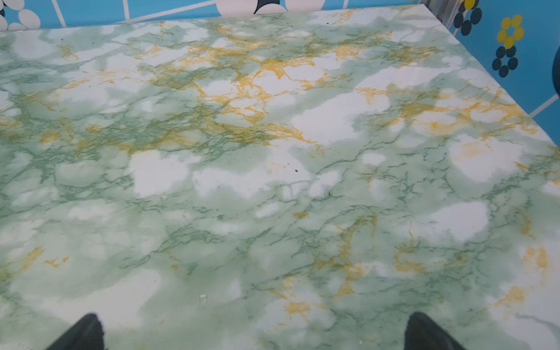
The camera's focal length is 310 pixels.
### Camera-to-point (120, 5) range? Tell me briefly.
About 37 centimetres from the camera.

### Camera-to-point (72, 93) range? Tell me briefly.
About 27 centimetres from the camera.

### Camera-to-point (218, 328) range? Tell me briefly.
About 17 centimetres from the camera.

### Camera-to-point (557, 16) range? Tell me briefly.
About 30 centimetres from the camera.

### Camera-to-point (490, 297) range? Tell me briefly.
About 19 centimetres from the camera.

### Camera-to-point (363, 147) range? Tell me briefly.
About 25 centimetres from the camera.

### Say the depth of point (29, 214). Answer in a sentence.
The camera is 20 centimetres from point (29, 214).

